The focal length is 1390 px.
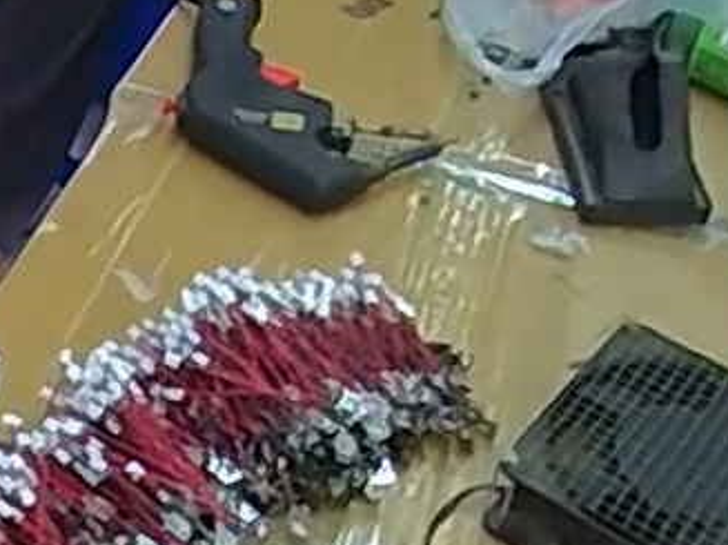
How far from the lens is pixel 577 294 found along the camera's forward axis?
729 mm

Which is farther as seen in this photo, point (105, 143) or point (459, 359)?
point (105, 143)

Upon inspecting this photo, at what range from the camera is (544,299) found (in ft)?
2.391

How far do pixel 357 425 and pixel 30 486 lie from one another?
0.136m

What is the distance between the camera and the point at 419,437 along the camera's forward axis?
61.5cm

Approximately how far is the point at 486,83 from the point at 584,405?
0.278 m

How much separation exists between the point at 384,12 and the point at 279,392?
1.265 feet

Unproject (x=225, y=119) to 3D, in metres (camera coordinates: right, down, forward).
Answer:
(-0.075, -0.083, 0.748)

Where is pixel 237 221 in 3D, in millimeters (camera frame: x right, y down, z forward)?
(-68, -28, 742)

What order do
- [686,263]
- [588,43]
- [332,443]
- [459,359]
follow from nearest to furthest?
1. [332,443]
2. [459,359]
3. [686,263]
4. [588,43]

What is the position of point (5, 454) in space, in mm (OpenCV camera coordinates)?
(-145, 74, 554)

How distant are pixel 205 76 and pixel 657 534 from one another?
0.382 m

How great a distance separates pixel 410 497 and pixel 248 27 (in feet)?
1.139

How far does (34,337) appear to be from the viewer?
0.734m

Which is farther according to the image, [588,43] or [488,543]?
[588,43]

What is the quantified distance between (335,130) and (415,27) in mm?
157

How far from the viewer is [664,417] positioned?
60.0cm

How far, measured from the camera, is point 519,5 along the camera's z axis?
91.8cm

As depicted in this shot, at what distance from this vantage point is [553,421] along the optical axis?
596 mm

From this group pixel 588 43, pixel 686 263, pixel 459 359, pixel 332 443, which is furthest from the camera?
pixel 588 43

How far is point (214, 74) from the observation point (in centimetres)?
79.9

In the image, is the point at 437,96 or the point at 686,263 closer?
the point at 686,263

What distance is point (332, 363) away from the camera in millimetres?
600
